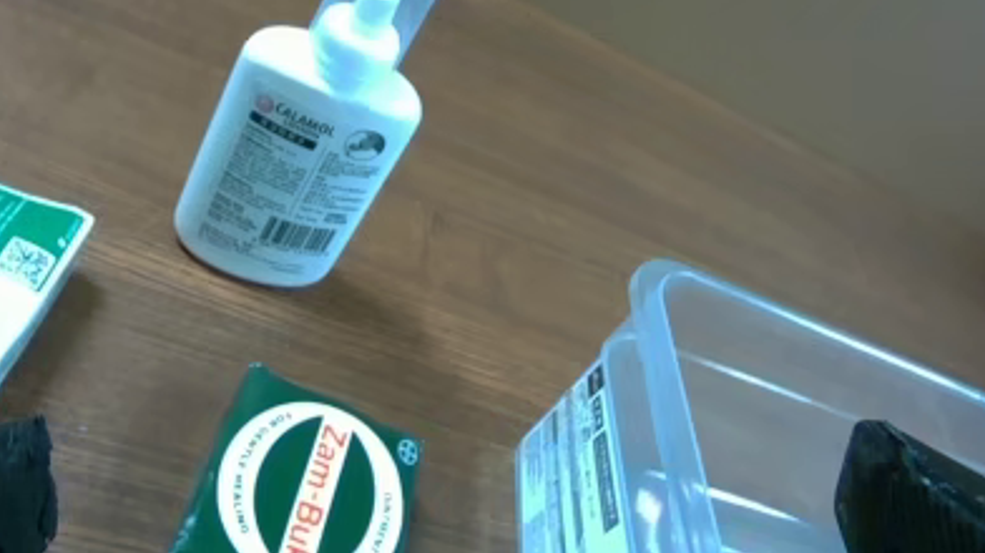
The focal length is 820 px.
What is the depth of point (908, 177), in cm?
72.5
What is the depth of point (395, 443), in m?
0.256
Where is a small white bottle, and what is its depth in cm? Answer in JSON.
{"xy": [317, 111], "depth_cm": 25.8}
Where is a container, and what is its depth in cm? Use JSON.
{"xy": [687, 448], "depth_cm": 22.3}
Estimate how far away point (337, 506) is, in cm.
23.3
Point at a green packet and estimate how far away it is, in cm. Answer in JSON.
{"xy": [307, 483], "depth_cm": 23.3}
